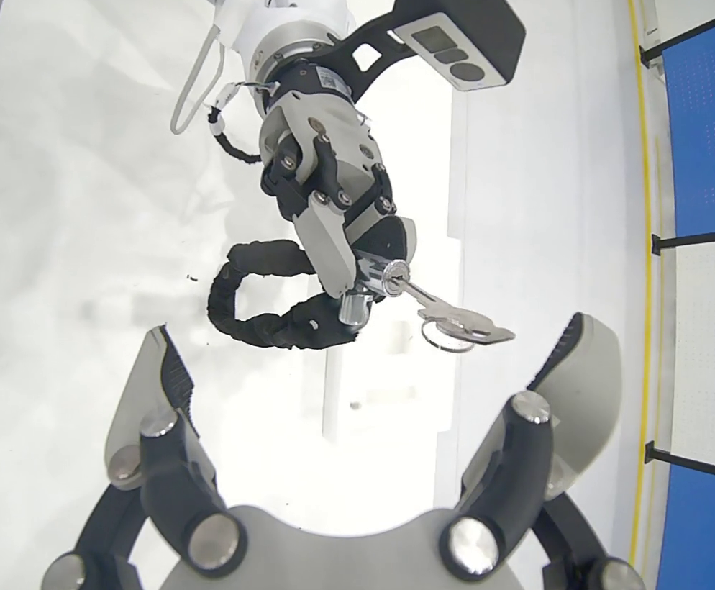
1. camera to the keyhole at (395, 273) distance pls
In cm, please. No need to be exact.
The depth is 17 cm.
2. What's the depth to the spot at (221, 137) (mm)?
232 mm, roughly.
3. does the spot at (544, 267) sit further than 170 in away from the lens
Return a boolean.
False
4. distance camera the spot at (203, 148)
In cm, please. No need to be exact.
About 40 cm.
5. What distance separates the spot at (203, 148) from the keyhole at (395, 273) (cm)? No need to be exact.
35 cm
